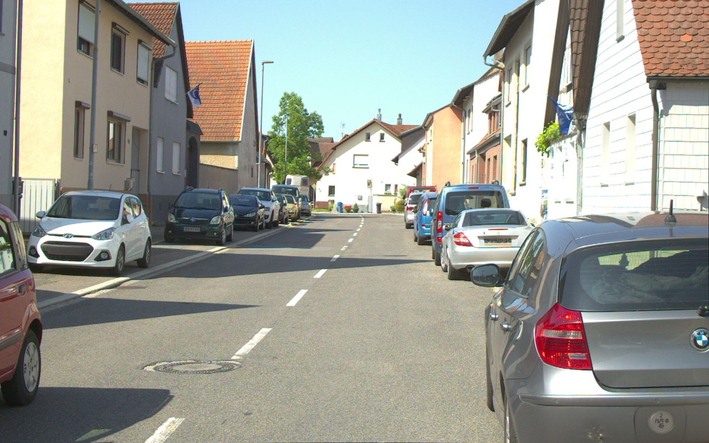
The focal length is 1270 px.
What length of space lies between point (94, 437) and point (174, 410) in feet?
3.56

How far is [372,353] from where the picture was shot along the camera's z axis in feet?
40.7

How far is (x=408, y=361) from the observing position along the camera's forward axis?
11.8 meters

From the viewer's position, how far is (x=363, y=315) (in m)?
16.5

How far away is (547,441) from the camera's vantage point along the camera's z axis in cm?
588

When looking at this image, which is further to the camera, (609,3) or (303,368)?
(609,3)

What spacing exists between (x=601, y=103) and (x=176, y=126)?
87.3ft

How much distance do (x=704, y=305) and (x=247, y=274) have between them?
18.7 meters

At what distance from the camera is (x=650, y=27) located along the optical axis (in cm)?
1976

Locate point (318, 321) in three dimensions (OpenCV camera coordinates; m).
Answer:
(-0.41, 1.28, 15.53)

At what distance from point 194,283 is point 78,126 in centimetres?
1351

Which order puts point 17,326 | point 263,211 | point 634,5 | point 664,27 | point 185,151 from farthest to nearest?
1. point 185,151
2. point 263,211
3. point 634,5
4. point 664,27
5. point 17,326

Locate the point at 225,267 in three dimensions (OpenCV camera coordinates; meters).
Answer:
(-2.64, 1.05, 26.30)

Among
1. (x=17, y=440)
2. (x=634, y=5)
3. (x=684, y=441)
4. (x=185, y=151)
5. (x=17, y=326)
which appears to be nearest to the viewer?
(x=684, y=441)

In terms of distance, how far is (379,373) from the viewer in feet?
36.0

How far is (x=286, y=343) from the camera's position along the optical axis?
13.3 meters

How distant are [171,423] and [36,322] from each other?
1.27 m

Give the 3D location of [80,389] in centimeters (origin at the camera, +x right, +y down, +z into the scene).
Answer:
(-217, 137, 1011)

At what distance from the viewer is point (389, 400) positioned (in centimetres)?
966

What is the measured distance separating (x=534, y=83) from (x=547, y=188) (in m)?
4.53

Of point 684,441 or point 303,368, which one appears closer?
point 684,441

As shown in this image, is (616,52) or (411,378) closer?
(411,378)

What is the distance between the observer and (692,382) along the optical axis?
5589 mm
